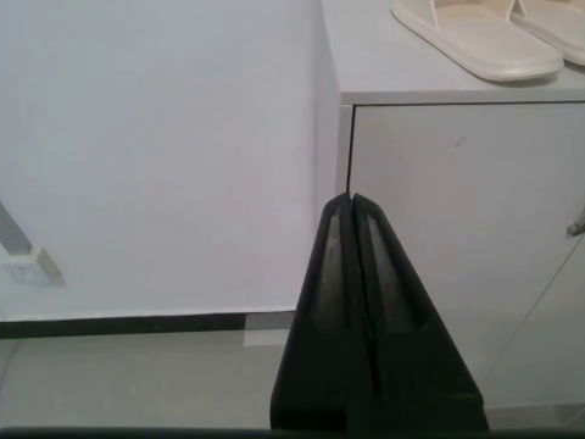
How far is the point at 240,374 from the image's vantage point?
2.533 feet

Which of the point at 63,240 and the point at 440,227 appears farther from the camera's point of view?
the point at 63,240

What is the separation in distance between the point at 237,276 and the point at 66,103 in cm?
37.5

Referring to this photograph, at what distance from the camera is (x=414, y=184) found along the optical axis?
0.907ft

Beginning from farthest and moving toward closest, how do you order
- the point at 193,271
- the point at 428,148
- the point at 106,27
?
the point at 193,271
the point at 106,27
the point at 428,148

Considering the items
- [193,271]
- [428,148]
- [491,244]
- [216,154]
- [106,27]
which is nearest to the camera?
[428,148]

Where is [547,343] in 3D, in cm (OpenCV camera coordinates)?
(31.4, 15.2, 46.2)

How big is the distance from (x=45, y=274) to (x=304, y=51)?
1.812 feet

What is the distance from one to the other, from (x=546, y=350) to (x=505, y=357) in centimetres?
5.2

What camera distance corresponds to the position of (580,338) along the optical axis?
456mm

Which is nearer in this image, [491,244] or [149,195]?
[491,244]

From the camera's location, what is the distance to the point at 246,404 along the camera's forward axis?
0.73m

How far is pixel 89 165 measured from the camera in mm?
555

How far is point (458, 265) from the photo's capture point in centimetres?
34.4

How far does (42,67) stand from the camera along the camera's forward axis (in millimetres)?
469

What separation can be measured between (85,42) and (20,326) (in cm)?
61.5

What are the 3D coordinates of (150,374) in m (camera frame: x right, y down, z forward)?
(-0.273, 0.300, 0.773)

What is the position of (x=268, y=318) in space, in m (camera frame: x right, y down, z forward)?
(-0.049, 0.204, 0.813)

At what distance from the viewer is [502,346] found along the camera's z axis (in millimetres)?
462

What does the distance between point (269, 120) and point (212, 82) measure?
82mm

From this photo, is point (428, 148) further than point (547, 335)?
No

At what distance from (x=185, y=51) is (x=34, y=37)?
159mm

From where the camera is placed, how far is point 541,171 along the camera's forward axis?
0.28 m
